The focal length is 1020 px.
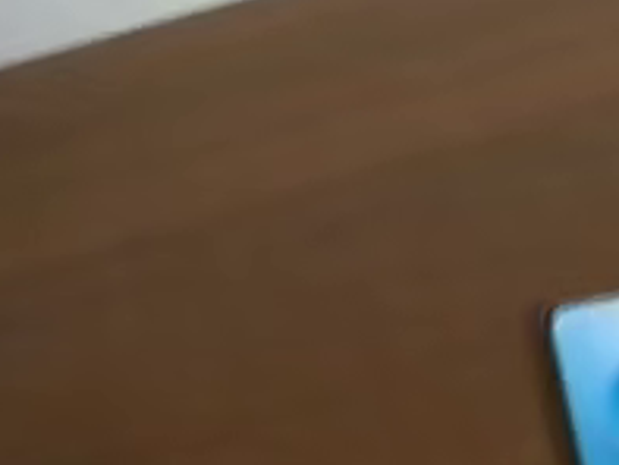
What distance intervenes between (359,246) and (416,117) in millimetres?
77

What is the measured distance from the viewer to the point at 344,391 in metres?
0.393

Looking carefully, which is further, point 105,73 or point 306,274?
point 105,73

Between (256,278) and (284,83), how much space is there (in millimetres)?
119

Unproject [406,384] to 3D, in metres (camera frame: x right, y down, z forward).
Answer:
(0.038, 0.057, 0.388)

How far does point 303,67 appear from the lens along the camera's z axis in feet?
1.697

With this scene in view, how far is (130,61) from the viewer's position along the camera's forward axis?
0.552 meters

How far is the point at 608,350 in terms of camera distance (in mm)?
365

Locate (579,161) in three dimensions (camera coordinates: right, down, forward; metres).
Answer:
(0.118, -0.031, 0.434)

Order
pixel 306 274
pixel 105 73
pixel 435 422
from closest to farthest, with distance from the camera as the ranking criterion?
pixel 435 422
pixel 306 274
pixel 105 73

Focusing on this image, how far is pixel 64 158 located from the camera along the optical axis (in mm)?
516

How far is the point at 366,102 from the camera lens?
492 mm

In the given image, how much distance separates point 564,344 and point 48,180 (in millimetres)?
263

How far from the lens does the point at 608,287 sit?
39.1cm

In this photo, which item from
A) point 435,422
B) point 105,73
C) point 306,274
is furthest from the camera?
point 105,73

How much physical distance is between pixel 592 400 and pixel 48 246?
25.4cm

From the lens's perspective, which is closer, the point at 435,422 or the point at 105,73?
the point at 435,422

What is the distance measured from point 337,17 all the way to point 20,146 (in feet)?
0.554

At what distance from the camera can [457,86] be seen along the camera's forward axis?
19.01 inches

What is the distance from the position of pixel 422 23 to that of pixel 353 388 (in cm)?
21.1

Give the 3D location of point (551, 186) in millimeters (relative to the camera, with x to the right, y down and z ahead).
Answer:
(104, -19, 429)

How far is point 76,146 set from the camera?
0.520 meters
